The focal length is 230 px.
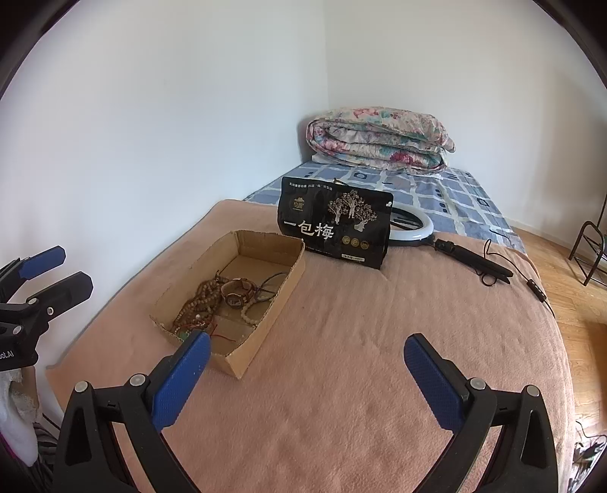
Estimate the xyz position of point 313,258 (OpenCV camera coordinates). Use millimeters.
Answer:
(17, -10, 485)

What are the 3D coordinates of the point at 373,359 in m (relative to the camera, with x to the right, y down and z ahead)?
(0.094, 0.133, 0.296)

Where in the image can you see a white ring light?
(413, 227)

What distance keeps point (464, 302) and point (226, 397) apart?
16.78 inches

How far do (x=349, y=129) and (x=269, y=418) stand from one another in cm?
117.0

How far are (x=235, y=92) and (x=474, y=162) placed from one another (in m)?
1.503

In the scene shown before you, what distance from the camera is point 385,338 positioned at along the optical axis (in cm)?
32.4

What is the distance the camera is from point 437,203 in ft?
2.442

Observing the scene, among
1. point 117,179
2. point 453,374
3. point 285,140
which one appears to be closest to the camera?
point 453,374

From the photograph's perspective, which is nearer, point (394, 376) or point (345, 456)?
point (345, 456)

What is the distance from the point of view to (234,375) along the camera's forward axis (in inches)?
10.67

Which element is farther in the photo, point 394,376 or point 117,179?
point 117,179

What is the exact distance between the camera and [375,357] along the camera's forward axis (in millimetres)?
299

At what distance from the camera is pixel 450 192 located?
0.849m

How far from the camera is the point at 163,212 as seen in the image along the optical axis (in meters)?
0.518

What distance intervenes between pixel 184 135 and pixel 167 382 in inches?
25.63

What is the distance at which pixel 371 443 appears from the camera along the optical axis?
0.666 ft

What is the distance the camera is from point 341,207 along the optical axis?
1.431 feet
